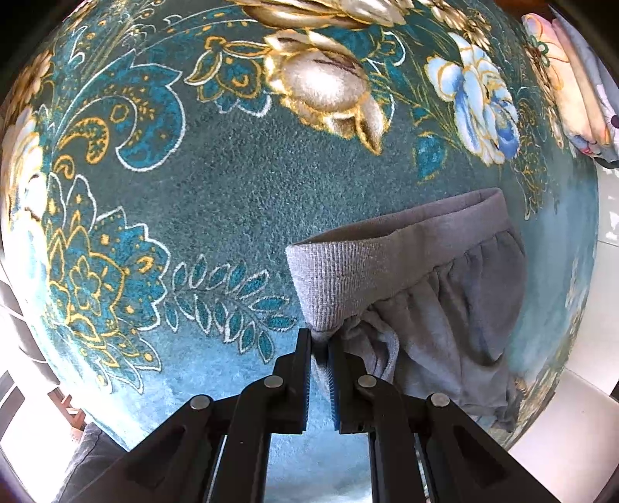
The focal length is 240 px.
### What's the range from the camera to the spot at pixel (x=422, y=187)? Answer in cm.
22.1 centimeters

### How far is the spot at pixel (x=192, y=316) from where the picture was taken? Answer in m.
0.186 meters

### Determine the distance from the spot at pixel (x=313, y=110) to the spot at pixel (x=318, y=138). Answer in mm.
28 millimeters

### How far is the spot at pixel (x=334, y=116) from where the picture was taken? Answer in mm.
182 millimeters

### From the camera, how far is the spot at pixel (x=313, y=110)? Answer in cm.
17.6 centimeters

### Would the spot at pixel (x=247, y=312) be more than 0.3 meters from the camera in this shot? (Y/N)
N

